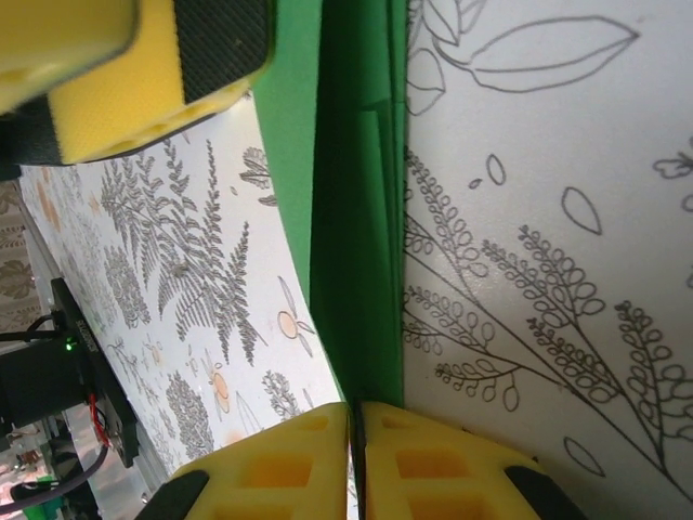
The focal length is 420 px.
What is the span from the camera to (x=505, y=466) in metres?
0.063

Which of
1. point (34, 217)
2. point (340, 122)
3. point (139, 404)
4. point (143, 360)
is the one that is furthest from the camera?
point (34, 217)

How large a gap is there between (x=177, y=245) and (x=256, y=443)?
112 millimetres

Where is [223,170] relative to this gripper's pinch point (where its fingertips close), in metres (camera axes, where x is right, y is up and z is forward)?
(-0.038, 0.061, 0.029)

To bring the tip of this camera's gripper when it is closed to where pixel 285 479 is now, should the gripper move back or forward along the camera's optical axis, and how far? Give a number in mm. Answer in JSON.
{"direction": "back", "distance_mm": 21}

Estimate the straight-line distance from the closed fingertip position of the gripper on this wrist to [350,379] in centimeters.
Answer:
0.9

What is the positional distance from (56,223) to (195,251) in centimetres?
29.6

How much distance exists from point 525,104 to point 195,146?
105 millimetres

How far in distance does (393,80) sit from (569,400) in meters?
0.057

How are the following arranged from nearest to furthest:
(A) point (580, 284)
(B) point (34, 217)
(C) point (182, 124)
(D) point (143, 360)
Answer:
(A) point (580, 284), (C) point (182, 124), (D) point (143, 360), (B) point (34, 217)

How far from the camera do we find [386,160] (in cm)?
7.5

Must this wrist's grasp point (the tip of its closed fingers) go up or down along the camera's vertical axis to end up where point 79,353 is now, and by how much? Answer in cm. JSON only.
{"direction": "down", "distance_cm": 4.5}

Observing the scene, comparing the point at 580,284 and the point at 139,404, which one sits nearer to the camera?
the point at 580,284

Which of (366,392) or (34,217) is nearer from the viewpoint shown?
(366,392)

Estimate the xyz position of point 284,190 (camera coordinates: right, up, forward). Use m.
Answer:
(-0.014, 0.014, 0.088)

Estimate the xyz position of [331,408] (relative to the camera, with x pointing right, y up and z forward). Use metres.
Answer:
(-0.004, -0.030, 0.084)

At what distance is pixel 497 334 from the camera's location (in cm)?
6.9

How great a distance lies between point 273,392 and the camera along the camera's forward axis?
133 mm

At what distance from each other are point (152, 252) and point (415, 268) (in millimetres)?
150

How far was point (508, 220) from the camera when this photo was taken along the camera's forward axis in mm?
63

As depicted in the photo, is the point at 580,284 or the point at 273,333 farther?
the point at 273,333

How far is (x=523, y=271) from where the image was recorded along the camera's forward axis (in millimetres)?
63

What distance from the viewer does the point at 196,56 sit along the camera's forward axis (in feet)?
0.260

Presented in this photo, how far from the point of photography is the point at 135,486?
364mm

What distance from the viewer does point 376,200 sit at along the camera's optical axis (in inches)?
3.06

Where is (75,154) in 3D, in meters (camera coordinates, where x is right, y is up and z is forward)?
(-0.064, 0.024, 0.097)

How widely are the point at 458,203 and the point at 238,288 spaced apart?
86 mm
